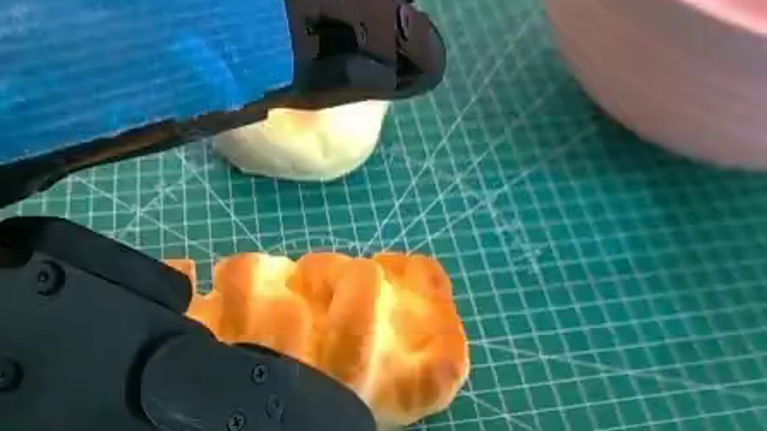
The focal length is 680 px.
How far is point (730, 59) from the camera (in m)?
0.202
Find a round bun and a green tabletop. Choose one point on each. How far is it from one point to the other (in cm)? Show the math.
Round bun: at (304, 138), depth ≈ 25.9 cm
Green tabletop: at (656, 313), depth ≈ 25.4 cm
Difference in the image plane ≈ 15.0 cm
Depth difference = 25.9 - 25.4 = 0.5 cm
Total distance = √(difference in the image plane² + depth difference²) = √(15.0² + 0.5²) = 15.0 cm
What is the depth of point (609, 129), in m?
0.305
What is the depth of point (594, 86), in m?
0.268
